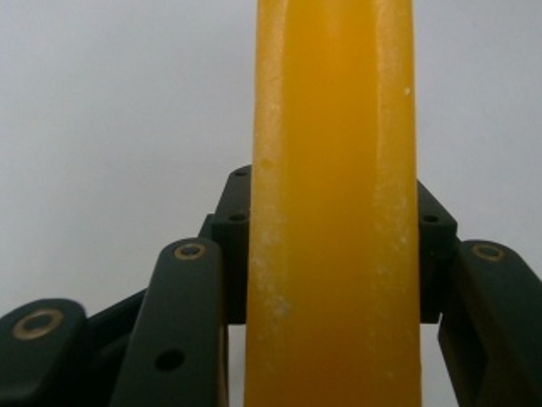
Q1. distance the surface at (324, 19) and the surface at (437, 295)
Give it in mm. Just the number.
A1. 66

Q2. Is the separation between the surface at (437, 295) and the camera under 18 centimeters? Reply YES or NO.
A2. YES.

